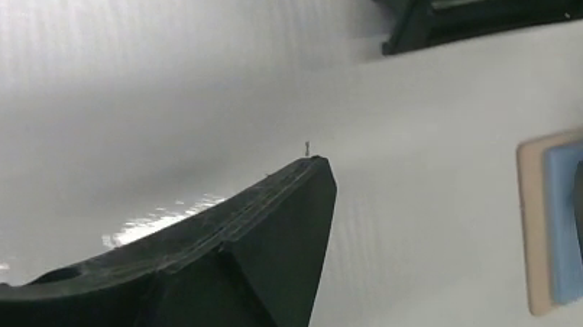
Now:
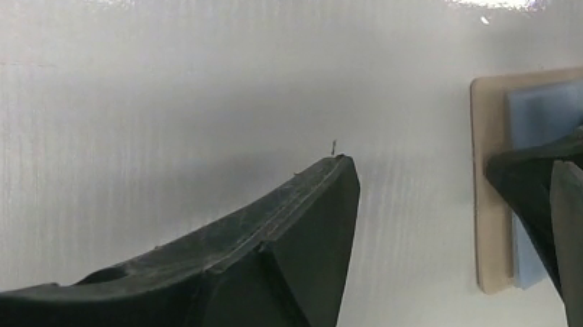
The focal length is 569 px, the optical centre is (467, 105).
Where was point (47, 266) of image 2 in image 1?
out of view
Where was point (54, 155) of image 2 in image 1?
hidden
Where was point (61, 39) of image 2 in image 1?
hidden
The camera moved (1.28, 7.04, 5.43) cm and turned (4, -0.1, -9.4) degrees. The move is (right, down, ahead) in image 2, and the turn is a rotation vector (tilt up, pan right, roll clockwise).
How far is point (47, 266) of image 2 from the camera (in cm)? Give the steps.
Same point in image 1: out of view, so can't triangulate
Depth ≈ 17.7 cm
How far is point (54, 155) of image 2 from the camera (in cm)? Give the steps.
Same point in image 1: hidden, so can't triangulate
Depth ≈ 17.5 cm
